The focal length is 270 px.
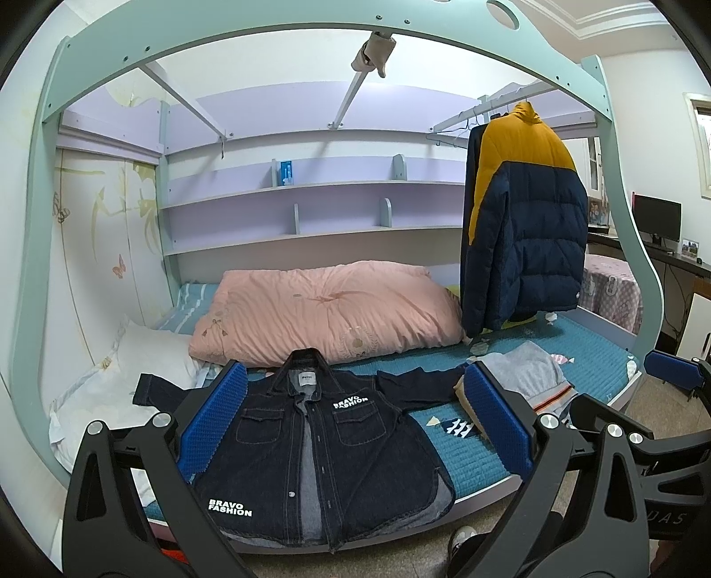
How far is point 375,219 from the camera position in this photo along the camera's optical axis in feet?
4.470

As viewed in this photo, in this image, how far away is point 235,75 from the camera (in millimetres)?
1019

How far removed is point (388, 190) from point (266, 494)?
4.387 feet

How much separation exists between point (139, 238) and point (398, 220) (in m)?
1.278

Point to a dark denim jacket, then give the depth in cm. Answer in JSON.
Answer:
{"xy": [320, 449], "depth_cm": 53.9}

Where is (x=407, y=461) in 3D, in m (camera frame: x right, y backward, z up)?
(0.113, -0.490, -0.375)

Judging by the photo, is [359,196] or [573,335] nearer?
[573,335]

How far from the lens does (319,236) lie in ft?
4.173

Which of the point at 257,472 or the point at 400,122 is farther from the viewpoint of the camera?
the point at 400,122

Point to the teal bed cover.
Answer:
(596,369)

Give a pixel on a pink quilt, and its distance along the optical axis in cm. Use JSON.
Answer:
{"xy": [329, 307], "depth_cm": 90.0}

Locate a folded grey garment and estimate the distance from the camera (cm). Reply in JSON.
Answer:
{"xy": [529, 378], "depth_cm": 51.3}

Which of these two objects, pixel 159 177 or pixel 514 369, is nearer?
pixel 514 369

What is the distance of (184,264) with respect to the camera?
1266 millimetres

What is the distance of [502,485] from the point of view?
412 millimetres

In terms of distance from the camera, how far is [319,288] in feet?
3.375

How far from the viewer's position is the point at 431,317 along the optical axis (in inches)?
34.35

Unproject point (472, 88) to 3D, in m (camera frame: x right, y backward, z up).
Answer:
(0.769, -1.306, 1.296)

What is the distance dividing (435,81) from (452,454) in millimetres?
1812

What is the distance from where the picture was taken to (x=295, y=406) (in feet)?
2.217

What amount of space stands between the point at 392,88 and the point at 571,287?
1323 millimetres
